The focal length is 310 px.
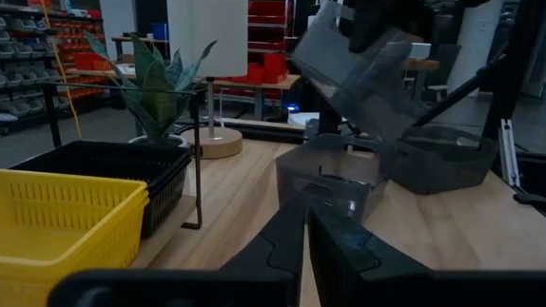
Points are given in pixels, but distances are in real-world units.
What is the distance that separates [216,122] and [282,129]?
0.636 ft

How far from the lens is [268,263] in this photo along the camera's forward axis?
61mm

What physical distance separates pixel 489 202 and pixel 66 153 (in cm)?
65.2

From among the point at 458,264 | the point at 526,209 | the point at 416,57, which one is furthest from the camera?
the point at 416,57

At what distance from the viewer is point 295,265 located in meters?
0.061

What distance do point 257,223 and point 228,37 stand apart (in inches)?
14.97

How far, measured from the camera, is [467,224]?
45.3 cm

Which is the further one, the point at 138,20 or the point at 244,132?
the point at 138,20

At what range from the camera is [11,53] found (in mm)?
3667

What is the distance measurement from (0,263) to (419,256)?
1.326 feet

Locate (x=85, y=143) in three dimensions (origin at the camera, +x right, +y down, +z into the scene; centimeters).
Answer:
(-23.7, -1.3, 39.3)

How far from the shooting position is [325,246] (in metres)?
0.082

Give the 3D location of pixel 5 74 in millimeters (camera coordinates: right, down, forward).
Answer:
(-3141, -925, 3695)

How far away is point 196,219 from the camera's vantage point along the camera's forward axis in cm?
43.5

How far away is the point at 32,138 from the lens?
3473 millimetres

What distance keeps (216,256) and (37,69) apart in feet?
15.610

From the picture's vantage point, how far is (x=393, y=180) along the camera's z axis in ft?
1.955

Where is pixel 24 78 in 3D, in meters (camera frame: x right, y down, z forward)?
(-3.093, -0.934, 3.905)

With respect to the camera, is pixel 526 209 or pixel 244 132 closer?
pixel 526 209

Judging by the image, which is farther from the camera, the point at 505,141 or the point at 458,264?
the point at 505,141

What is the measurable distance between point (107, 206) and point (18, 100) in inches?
185.73

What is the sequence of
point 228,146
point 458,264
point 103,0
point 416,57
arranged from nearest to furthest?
point 458,264 → point 228,146 → point 416,57 → point 103,0

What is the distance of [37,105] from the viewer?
404.3cm
